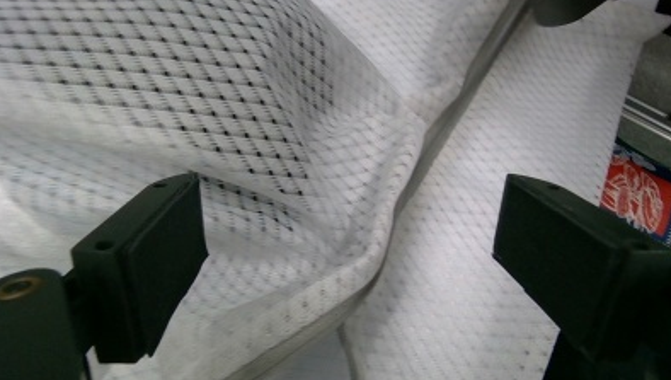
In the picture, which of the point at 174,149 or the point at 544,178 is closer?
the point at 174,149

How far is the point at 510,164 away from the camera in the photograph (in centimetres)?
19.4

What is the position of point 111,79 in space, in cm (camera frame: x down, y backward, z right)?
(-3.6, -11.9, -7.4)

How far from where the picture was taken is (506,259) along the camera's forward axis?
0.324ft

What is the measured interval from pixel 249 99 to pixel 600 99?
0.21m

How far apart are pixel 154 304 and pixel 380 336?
0.339 feet

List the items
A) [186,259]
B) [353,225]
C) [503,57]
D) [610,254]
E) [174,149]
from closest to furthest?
[610,254] → [186,259] → [174,149] → [353,225] → [503,57]

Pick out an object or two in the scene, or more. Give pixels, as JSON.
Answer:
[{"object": "mesh", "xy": [307, 159]}]

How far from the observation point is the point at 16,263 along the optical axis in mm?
135

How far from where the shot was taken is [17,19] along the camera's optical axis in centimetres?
12.0

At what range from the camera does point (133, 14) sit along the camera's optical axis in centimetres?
10.5

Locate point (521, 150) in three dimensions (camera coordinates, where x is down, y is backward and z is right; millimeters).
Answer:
(-21, -199, 99)

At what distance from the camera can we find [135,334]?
0.07 metres

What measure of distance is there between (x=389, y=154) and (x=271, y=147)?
0.193 ft

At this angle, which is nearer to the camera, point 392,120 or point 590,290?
point 590,290

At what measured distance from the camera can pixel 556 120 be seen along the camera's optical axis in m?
0.21

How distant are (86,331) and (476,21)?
250 mm

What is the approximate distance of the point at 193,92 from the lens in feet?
0.41
